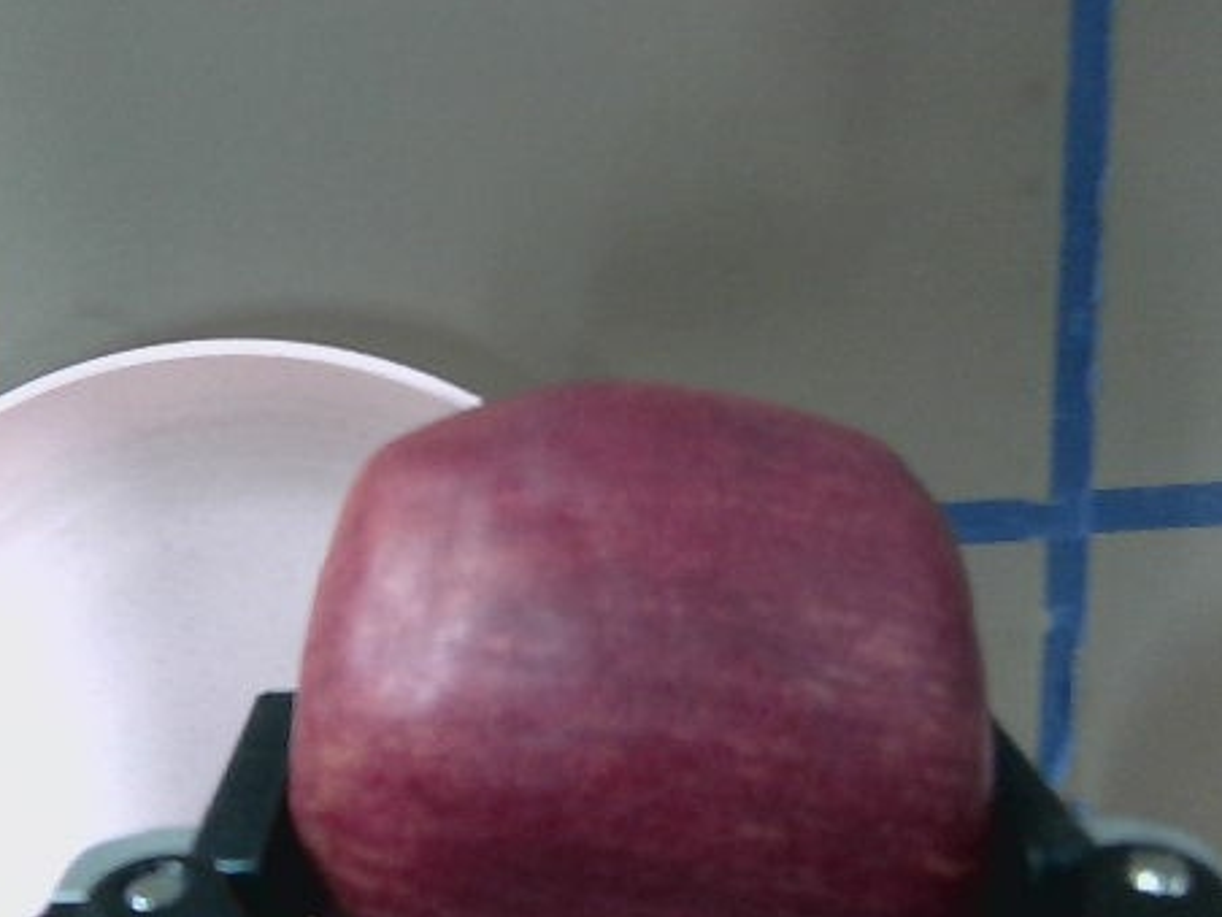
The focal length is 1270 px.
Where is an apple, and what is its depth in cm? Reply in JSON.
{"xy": [639, 769], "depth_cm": 11.5}
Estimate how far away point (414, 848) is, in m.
0.117
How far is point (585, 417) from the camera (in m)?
0.136
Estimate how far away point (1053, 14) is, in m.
0.268
